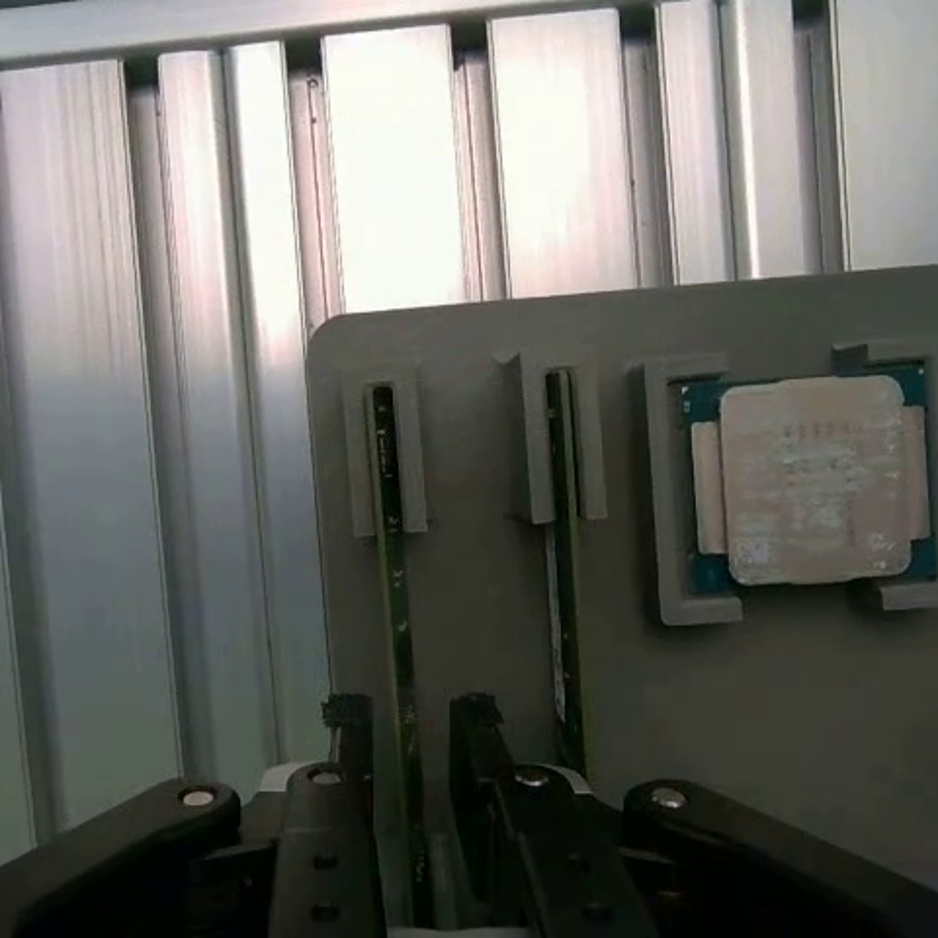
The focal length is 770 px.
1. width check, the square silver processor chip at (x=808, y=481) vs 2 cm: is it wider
Yep
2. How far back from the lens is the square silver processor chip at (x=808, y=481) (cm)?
Around 16.1 cm.
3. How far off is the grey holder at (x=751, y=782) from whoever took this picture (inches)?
Looks like 6.9 in.
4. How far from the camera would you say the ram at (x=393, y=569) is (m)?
Looks like 0.168 m.
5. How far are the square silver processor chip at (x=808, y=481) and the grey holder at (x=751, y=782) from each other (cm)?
It's about 7.1 cm.
